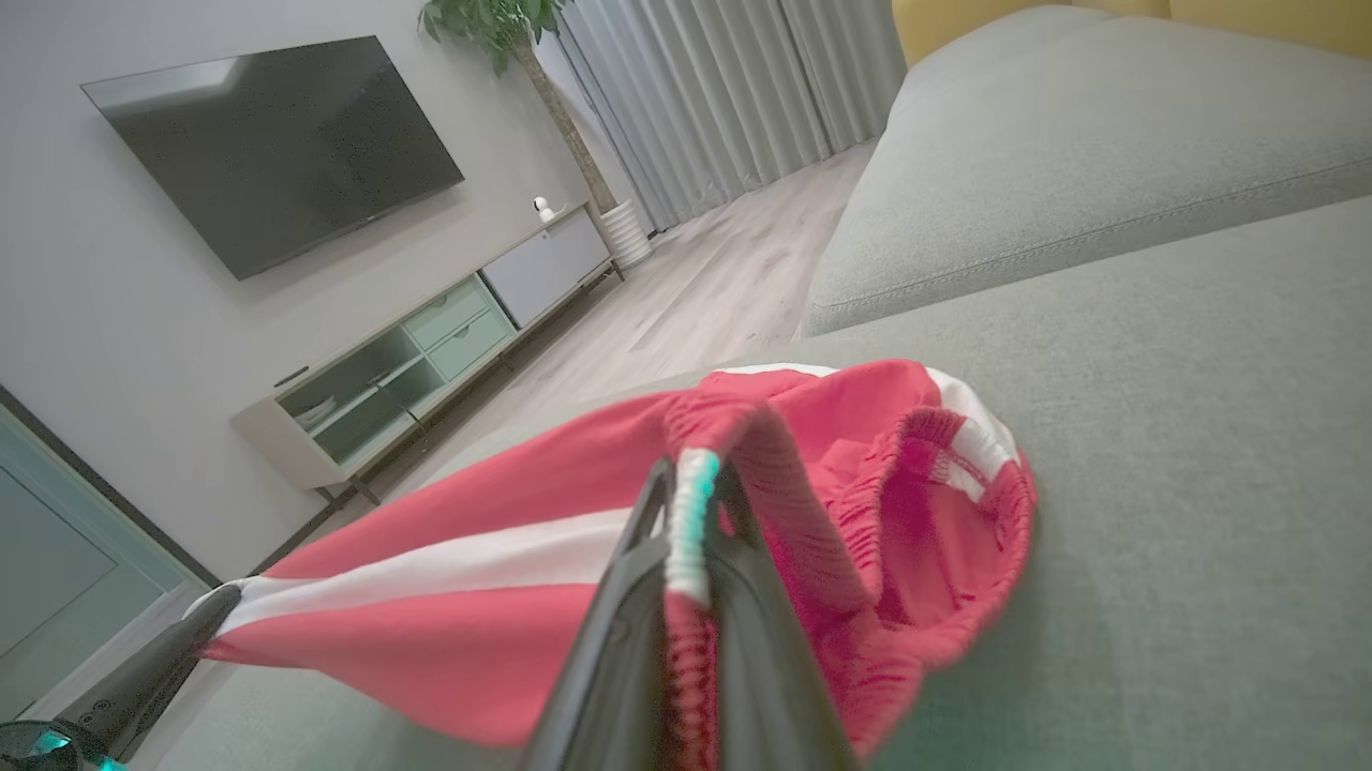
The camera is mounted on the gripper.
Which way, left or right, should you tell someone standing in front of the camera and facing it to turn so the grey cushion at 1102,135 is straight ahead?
Left.
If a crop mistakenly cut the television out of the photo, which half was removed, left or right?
Left.
